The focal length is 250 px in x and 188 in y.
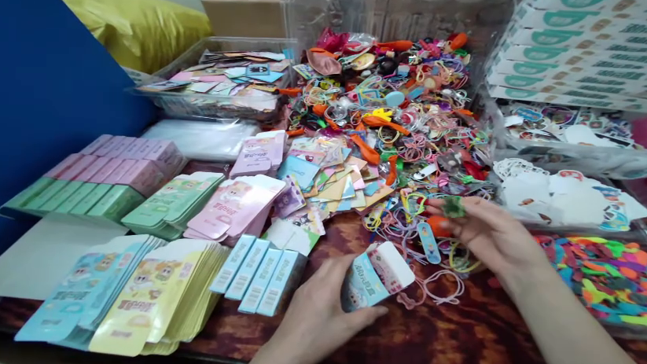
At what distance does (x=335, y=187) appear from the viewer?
440mm

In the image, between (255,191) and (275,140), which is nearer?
(255,191)

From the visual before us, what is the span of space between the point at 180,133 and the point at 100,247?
345 millimetres

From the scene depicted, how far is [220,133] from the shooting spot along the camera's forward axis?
0.589 metres

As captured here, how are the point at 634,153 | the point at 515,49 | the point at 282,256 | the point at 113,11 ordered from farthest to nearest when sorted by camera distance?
the point at 113,11
the point at 634,153
the point at 515,49
the point at 282,256

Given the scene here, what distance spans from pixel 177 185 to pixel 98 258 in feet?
0.537

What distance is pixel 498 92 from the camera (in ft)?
1.564

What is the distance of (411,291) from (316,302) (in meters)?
0.164

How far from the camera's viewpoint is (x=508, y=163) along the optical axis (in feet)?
1.459

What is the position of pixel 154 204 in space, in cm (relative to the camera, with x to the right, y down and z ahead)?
(-27.5, 4.6, 42.2)

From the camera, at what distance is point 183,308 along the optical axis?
12.85 inches

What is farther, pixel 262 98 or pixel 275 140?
pixel 262 98

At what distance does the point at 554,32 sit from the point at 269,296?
0.675m

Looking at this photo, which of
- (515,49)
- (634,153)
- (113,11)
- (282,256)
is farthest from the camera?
(113,11)

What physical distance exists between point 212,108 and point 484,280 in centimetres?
70.6

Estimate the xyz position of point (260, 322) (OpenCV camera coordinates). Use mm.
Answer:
(-85, 250, 373)

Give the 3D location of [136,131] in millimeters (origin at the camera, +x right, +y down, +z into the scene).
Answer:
(-447, -162, 590)

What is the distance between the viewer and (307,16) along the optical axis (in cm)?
53.4

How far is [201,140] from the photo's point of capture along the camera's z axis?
1.885 ft

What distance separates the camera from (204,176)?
1.518 ft

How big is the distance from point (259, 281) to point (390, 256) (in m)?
0.170

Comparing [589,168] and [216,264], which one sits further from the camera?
[589,168]

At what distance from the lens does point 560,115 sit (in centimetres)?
50.6
